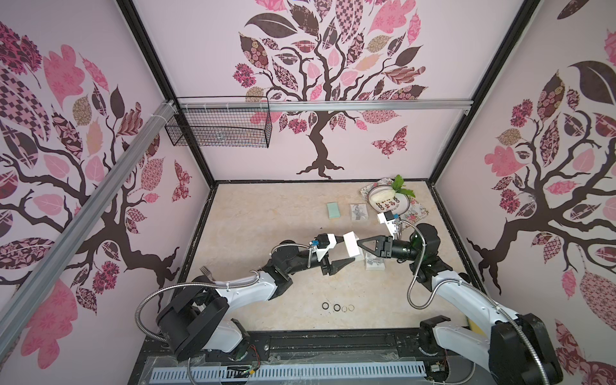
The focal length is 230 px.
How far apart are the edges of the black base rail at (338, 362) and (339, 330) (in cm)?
8.9
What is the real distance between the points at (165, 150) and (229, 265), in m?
0.491
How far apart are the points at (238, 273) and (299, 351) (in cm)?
36.2
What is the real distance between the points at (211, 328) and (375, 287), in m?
0.619
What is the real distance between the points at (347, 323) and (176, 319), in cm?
55.7
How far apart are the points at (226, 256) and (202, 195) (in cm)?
39.5
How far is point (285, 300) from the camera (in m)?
0.857
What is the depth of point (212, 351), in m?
0.737
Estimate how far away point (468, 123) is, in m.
0.984
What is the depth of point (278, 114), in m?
0.996
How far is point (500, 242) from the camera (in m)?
0.842
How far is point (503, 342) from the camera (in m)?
0.412
